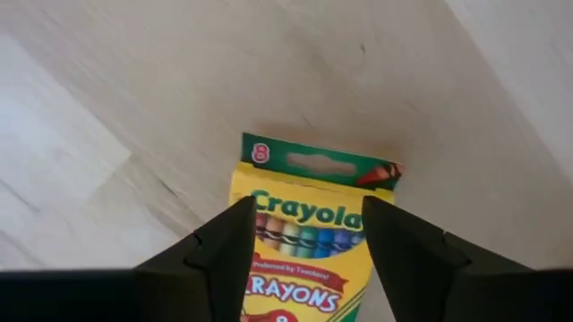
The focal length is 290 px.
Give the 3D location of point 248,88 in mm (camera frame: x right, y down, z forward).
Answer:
(-16, -30, 123)

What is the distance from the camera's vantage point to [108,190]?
14.5 cm

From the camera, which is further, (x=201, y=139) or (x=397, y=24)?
(x=201, y=139)

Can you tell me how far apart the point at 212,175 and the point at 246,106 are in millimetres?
37

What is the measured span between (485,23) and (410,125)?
0.04 m

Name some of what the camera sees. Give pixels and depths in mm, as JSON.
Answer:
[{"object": "pale wood table", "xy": [106, 80], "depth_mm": 128}, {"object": "flat Crayola crayon box", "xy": [300, 237], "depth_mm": 126}]

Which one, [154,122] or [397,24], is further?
[154,122]

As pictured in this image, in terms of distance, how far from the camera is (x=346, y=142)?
126 mm

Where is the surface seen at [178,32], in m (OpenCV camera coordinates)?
(-0.044, -0.052, 0.119)

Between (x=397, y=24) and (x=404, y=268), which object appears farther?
(x=397, y=24)

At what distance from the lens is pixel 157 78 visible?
0.12m

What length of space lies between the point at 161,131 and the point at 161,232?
0.176 ft

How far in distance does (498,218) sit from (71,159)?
203 millimetres

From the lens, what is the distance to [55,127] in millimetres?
137

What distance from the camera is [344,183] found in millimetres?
125

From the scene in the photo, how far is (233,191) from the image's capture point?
12.4 centimetres

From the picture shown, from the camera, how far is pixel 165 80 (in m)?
0.12

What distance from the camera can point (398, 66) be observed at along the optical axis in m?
0.12
